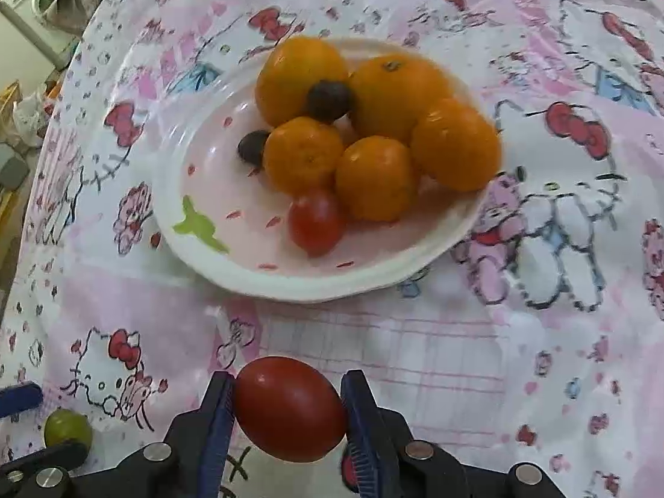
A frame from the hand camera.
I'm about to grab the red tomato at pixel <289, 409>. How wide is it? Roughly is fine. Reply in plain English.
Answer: Something like 0.04 m.
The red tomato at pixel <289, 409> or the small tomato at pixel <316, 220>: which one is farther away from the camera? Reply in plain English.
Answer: the small tomato
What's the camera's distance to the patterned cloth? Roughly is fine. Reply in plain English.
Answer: I'd estimate 0.11 m.
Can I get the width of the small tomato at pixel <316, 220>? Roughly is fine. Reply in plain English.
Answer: Around 0.03 m across.
